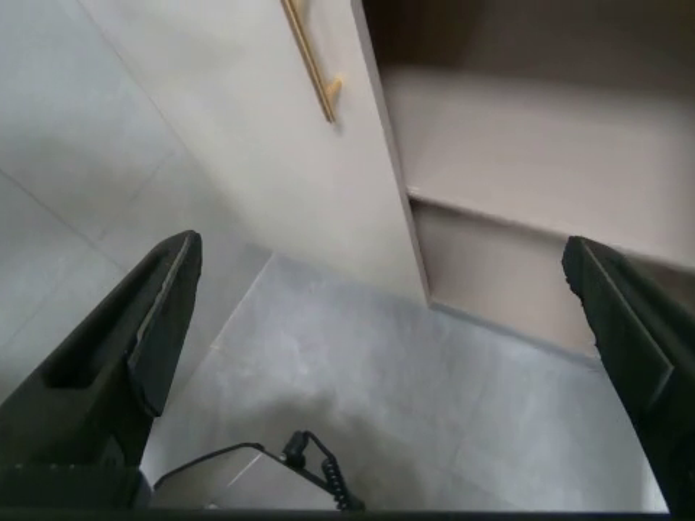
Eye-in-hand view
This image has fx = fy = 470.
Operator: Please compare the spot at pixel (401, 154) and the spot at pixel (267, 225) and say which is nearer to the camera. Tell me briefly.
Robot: The spot at pixel (401, 154) is closer.
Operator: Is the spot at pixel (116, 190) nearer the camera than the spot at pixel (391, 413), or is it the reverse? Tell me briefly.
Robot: The spot at pixel (116, 190).
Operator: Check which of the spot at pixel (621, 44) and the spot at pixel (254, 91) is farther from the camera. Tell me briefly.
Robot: The spot at pixel (621, 44) is the more distant one.
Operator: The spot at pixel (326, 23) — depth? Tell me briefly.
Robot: I'd say 40.0 cm.
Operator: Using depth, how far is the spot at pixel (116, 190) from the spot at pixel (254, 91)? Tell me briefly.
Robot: About 33.0 cm, straight-line.
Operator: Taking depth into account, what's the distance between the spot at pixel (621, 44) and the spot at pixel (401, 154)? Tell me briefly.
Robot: It's about 32.6 cm.
